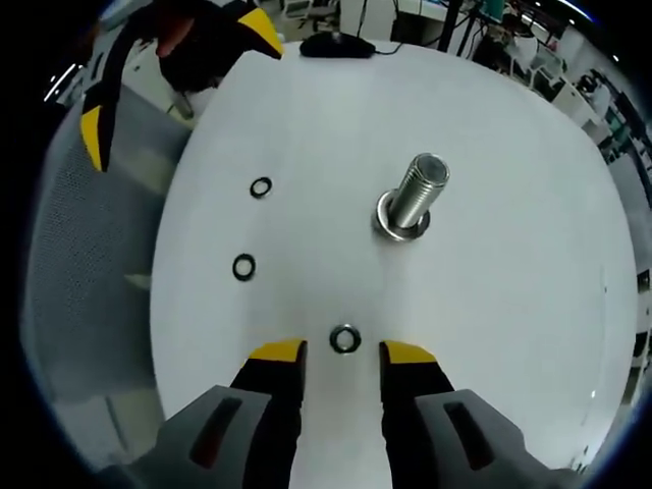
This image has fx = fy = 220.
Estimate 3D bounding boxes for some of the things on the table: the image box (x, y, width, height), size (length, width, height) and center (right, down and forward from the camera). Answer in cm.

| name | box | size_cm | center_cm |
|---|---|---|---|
| silver metal bolt | [375, 153, 74, 88] | [3.4, 2.6, 6.7] | [4.4, -2.1, 11.3] |

